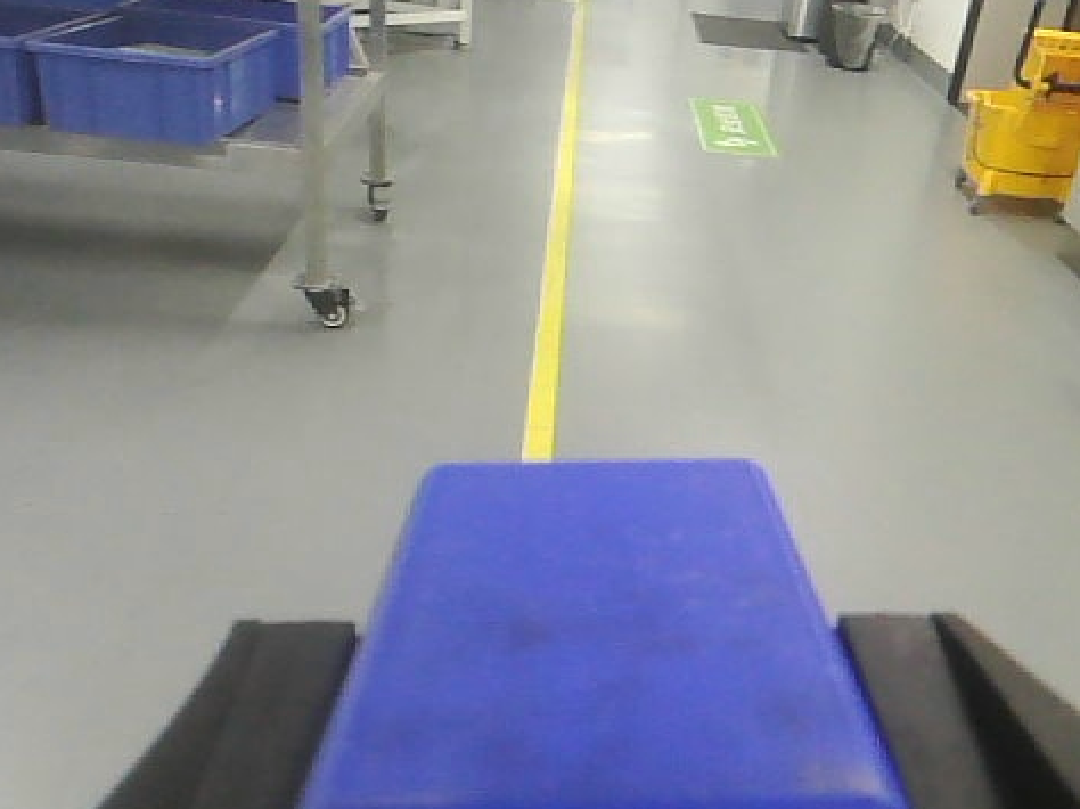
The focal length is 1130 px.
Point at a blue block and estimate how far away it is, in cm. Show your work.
Location: (604, 753)
Opposite edges: (333, 716), (871, 716)
Size in pixels = 871 − 333 = 538 px
Physical size ≈ 4.3 cm
Distance = focal length × physical size / size in pixels = 1130 × 4.3 / 538 = 9.0 cm
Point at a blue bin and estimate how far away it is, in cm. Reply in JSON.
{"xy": [128, 76], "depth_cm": 217.6}
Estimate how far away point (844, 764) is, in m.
0.09
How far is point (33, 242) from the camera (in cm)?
269.6
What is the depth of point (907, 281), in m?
2.98
